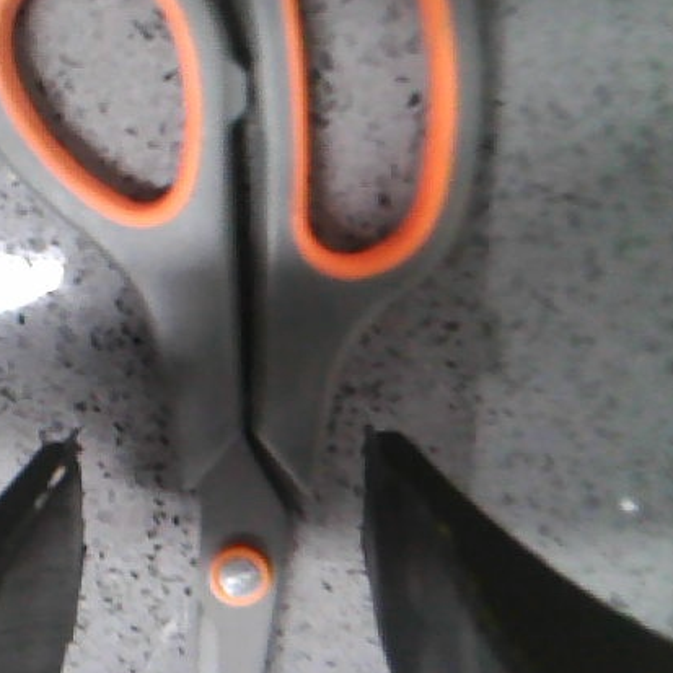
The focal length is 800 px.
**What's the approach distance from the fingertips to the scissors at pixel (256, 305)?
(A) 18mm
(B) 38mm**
A

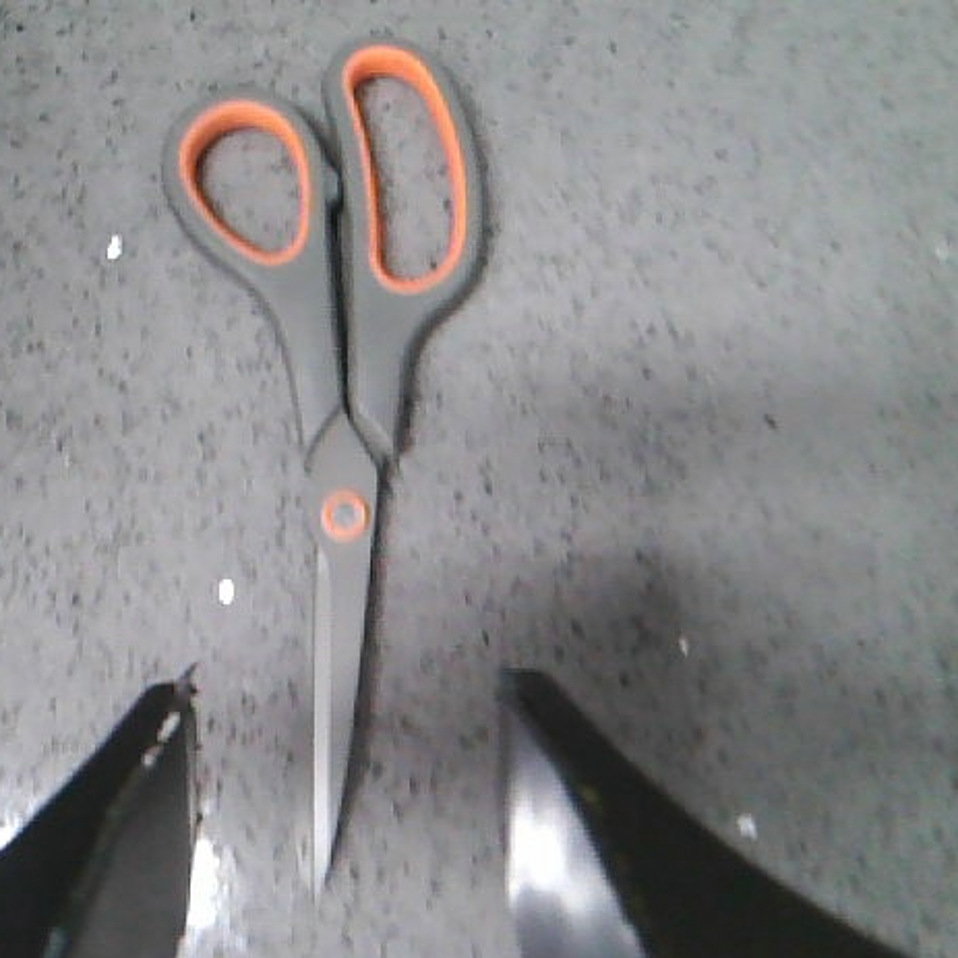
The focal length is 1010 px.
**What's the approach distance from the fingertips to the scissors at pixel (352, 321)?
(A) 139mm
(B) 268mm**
A

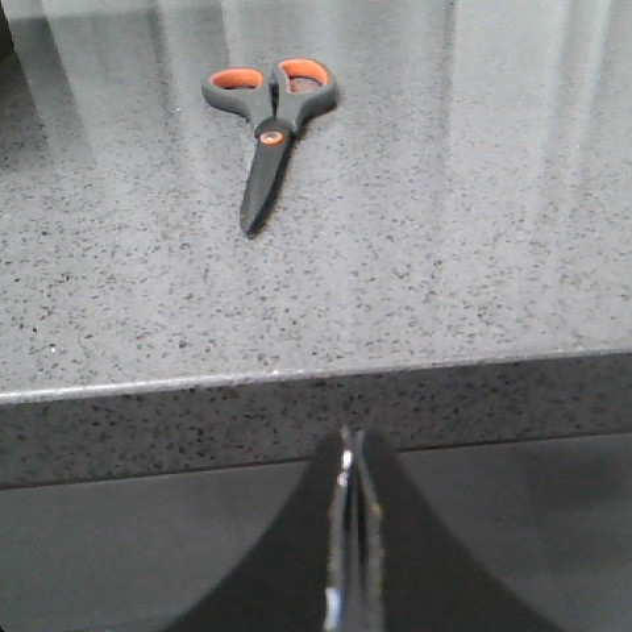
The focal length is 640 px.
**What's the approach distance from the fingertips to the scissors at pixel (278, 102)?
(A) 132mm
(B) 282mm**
B

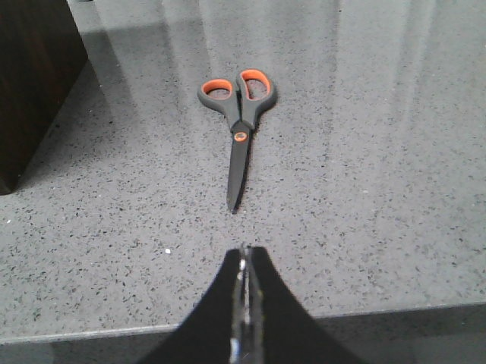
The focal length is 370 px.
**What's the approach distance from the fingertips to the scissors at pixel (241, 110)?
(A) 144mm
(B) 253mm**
B

